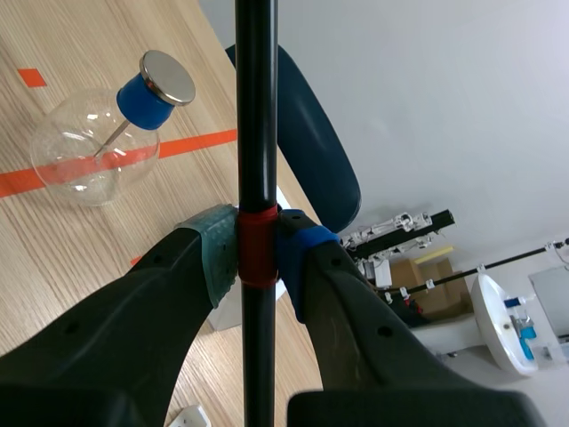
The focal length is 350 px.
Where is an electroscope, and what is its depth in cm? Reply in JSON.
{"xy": [108, 133], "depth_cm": 27.6}
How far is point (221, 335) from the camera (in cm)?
40.2
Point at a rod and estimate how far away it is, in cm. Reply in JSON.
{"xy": [256, 107], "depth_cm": 10.6}
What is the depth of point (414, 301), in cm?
233.3
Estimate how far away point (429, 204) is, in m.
1.897
